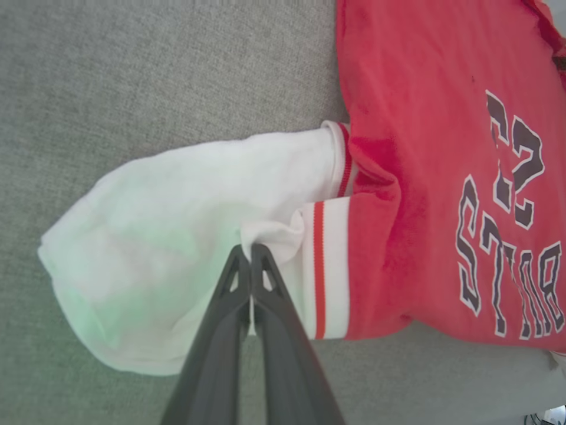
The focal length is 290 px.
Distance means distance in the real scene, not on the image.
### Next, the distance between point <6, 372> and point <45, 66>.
10.6 cm

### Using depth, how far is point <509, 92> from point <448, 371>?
21.2 cm

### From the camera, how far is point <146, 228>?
9.8 cm

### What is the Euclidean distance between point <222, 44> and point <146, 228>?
7.9 cm

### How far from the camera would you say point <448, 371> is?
21.3 cm

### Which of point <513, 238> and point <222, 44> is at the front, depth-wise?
point <222, 44>

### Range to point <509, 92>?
22.7 cm

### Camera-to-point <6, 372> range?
8.7 cm

